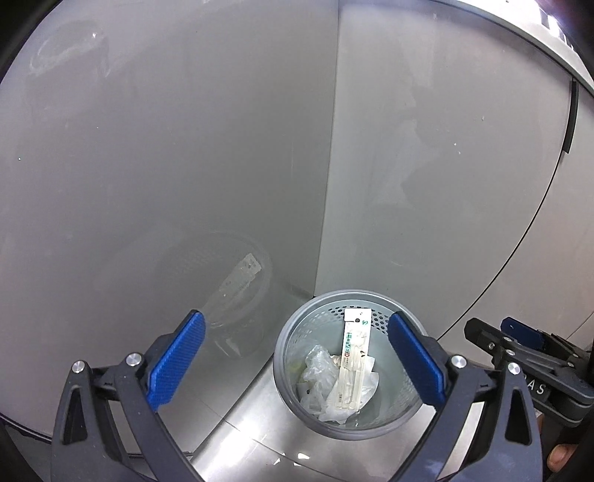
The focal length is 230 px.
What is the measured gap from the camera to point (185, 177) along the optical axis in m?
0.14

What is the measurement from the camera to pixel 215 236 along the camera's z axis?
0.19 m

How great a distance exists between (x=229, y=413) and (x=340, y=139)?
584 mm

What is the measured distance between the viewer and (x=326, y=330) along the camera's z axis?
0.44 metres

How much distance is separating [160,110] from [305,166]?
0.21 metres

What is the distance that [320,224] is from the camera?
422mm

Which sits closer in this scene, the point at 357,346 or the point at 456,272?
the point at 456,272

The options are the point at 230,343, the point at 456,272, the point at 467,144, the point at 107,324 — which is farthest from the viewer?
the point at 456,272

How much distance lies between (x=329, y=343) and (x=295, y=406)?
22.0cm

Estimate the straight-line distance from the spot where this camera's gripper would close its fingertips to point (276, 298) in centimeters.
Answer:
26.2

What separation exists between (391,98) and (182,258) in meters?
0.30

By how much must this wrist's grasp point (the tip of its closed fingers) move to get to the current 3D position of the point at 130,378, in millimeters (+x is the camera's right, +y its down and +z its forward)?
(-55, 8, -79)

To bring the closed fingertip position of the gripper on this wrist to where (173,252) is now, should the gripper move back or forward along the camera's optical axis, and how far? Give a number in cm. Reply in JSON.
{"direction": "forward", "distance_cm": 2.6}

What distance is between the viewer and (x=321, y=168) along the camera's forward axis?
32.9 cm

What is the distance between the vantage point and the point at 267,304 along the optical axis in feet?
1.19

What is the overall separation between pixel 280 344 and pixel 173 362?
0.26 metres

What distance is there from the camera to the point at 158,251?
14.1 cm

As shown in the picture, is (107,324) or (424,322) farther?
(424,322)

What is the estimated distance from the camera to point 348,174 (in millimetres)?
342

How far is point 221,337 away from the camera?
26.8 centimetres

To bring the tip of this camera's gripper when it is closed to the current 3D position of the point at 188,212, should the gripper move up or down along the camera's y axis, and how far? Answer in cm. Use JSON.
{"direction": "up", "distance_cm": 6.2}

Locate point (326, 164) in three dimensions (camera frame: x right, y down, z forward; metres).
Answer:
(0.046, -0.131, 0.336)

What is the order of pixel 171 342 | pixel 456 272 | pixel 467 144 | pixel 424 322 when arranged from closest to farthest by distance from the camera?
pixel 171 342
pixel 467 144
pixel 456 272
pixel 424 322

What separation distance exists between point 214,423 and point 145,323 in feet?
1.20

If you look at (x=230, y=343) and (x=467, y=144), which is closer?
(x=467, y=144)

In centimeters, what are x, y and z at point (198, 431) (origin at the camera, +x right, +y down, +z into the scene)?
(-18.3, 34.2, 29.4)

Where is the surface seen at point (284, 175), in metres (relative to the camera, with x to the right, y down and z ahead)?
(-0.014, -0.085, 0.252)
